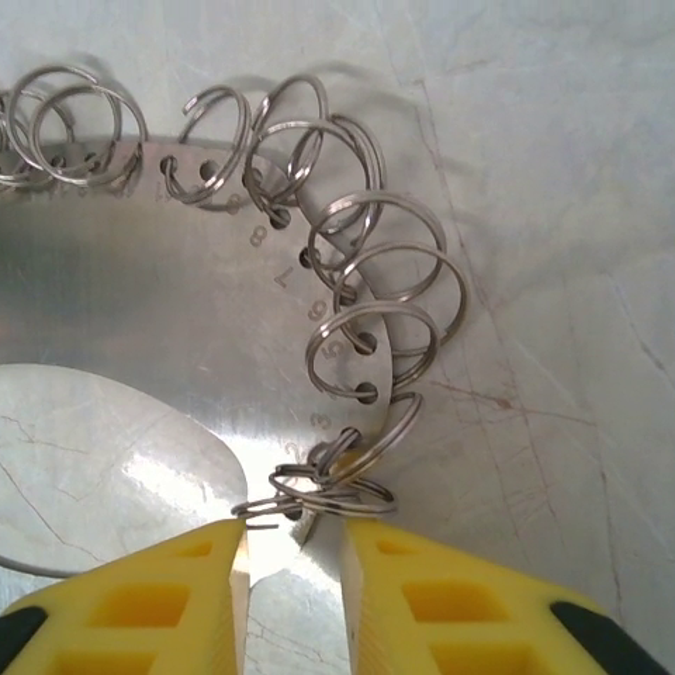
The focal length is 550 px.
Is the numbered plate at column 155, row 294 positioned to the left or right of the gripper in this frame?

left

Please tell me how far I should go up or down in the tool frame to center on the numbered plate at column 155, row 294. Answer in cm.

3 cm up

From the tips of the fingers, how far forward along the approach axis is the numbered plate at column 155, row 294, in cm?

approx. 4 cm

